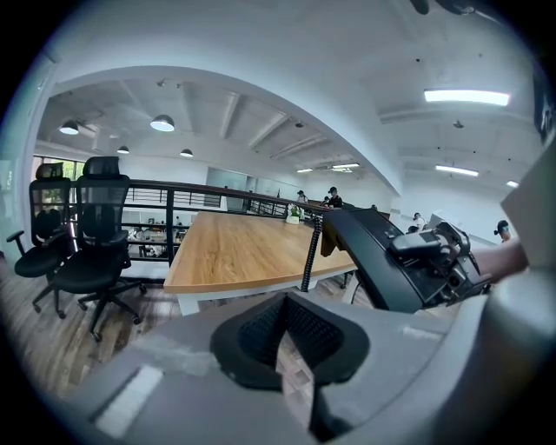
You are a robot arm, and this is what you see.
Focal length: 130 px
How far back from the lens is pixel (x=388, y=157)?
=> About 256 centimeters
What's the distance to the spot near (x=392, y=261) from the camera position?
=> About 15 centimeters
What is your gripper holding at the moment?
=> Nothing
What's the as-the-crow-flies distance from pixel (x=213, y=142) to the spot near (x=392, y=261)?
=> About 651 centimeters
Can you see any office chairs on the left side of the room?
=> Yes, there are black office chairs on the left.
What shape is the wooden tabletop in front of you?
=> Rectangular
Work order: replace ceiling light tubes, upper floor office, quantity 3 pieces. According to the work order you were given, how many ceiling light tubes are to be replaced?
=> 3 pieces
